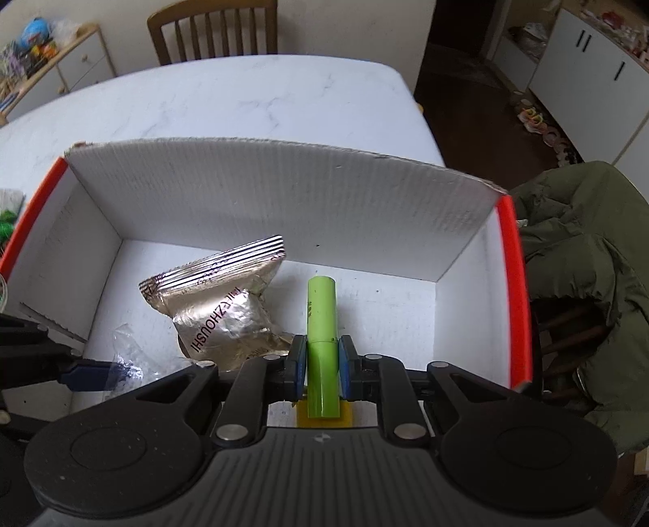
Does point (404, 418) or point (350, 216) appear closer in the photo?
point (404, 418)

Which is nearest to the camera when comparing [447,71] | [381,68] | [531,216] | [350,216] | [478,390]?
[478,390]

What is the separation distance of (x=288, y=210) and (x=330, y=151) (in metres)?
0.046

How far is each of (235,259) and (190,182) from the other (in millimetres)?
51

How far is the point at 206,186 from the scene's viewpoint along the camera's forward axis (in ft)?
0.496

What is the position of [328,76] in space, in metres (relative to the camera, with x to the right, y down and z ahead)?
(0.003, -0.271, 0.336)

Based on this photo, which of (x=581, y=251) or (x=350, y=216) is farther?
(x=581, y=251)

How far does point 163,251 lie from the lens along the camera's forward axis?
205mm

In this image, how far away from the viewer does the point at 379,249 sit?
17.8 cm

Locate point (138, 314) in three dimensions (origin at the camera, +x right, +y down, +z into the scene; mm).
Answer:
(-135, 25, 186)

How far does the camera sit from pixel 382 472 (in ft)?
0.153

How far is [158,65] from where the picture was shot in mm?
813

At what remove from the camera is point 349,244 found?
17.9cm

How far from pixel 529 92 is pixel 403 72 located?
133.2cm

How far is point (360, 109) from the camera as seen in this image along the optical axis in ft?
0.983

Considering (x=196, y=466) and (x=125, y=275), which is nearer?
(x=196, y=466)

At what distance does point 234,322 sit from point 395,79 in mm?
384

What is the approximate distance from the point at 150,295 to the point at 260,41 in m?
1.000

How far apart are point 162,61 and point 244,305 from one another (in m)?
1.056

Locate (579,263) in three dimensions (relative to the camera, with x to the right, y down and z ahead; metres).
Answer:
(0.418, -0.026, 0.369)

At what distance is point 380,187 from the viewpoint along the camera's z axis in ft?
0.446

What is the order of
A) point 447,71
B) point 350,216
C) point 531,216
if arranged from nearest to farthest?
point 350,216 → point 531,216 → point 447,71

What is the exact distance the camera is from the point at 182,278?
156 mm
